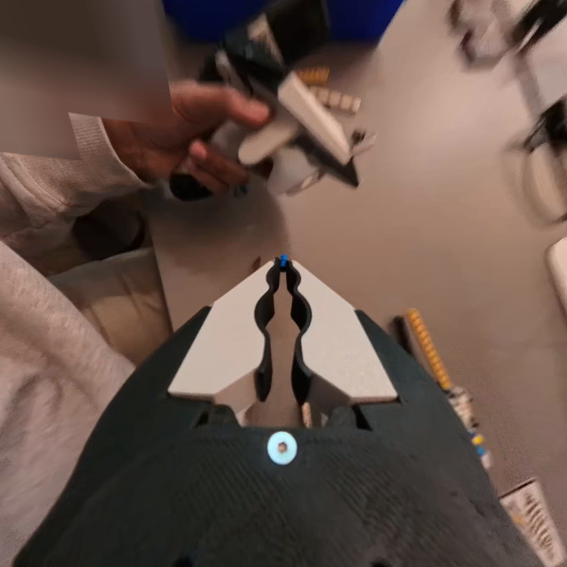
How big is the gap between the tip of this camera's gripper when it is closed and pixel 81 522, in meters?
0.130

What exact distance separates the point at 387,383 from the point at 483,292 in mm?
350

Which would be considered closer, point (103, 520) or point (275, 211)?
point (103, 520)

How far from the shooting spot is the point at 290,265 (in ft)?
0.406

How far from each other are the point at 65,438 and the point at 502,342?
48.6 centimetres

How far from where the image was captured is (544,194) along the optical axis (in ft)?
1.161

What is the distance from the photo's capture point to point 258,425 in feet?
0.883

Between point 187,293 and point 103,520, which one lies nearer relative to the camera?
point 103,520

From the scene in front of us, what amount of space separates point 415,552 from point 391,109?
0.430 m

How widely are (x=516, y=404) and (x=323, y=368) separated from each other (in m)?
0.398

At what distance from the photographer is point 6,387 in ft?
0.526

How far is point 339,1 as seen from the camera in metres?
0.279

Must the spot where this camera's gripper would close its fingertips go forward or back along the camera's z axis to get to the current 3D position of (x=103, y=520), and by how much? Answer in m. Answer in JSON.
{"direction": "back", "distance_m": 0.112}

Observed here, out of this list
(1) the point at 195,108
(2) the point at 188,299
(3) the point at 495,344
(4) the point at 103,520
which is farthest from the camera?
(3) the point at 495,344

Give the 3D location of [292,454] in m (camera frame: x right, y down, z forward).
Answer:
(0.002, 0.036, 0.051)

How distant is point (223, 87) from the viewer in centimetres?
16.4

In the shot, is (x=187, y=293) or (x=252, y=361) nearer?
(x=252, y=361)

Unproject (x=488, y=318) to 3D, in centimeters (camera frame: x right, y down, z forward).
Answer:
(27.2, 4.7, 31.7)

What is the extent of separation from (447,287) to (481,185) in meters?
0.162

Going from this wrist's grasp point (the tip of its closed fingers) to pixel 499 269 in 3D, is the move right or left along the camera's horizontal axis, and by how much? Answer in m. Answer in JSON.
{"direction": "right", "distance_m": 0.297}

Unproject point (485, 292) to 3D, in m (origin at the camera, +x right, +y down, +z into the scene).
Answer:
(0.273, 0.012, 0.321)

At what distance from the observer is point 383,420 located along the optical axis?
0.058 meters

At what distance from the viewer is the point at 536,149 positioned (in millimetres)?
362

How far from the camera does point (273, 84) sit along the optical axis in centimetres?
15.3

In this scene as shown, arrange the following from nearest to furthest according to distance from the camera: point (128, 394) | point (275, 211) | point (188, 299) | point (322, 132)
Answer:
point (128, 394) → point (322, 132) → point (188, 299) → point (275, 211)

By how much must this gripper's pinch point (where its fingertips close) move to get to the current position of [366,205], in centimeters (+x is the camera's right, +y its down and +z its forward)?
(10.7, -8.7, 15.7)
